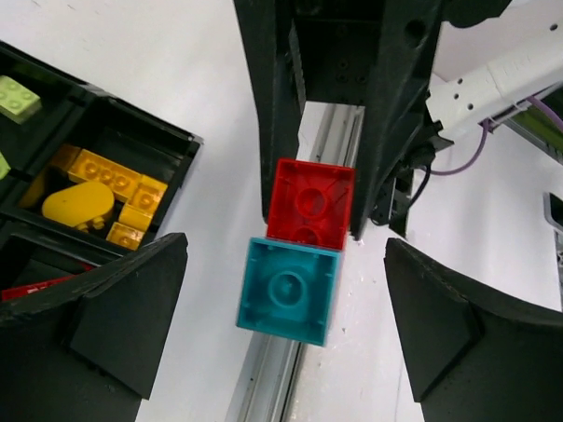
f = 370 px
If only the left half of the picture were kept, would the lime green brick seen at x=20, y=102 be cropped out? no
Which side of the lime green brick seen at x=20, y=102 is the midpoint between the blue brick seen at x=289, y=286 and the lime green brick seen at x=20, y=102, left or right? right
